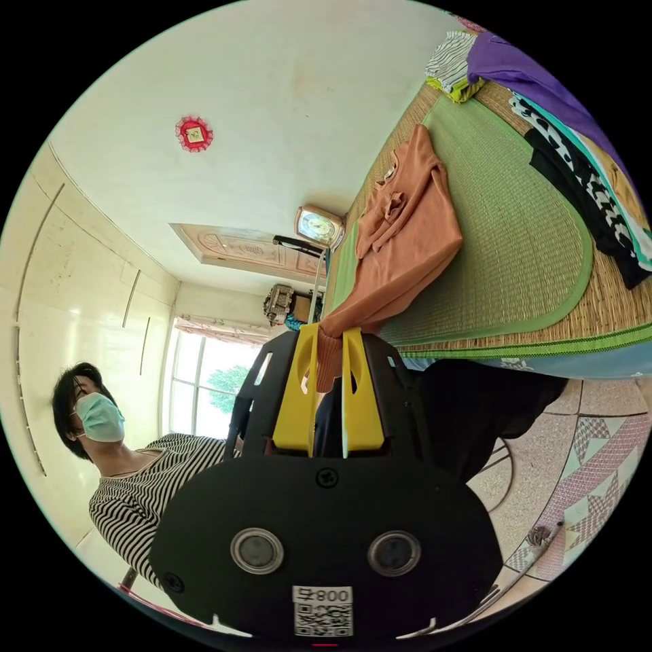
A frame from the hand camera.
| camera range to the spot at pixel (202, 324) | 10.0 feet |
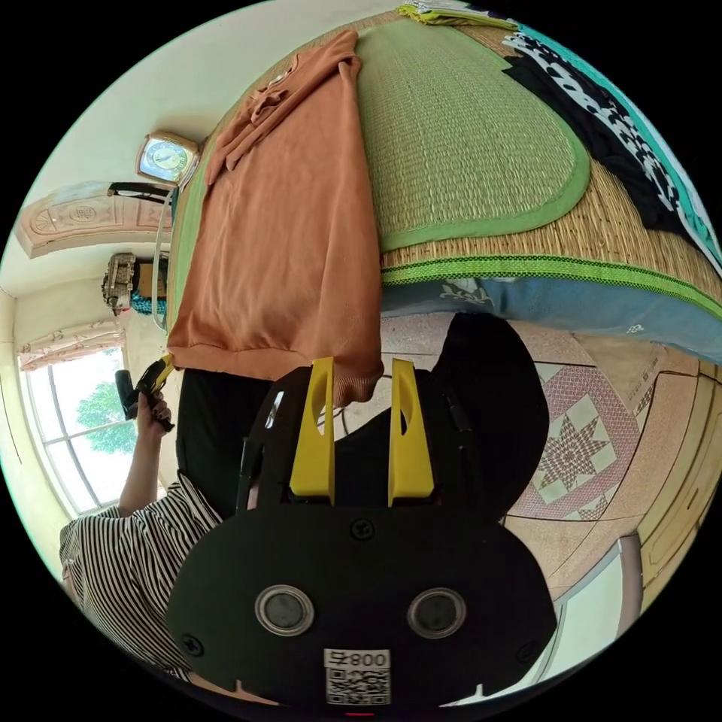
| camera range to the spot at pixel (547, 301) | 0.4 feet |
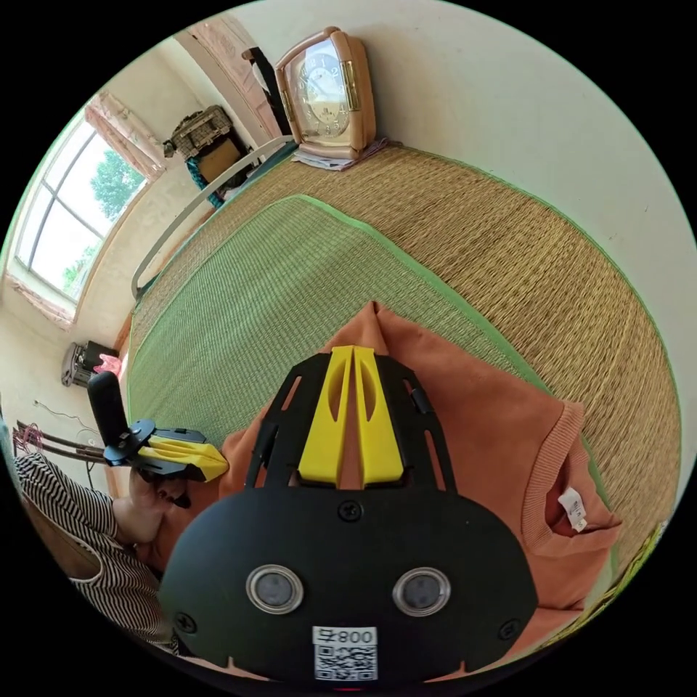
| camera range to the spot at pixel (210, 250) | 1.4 feet |
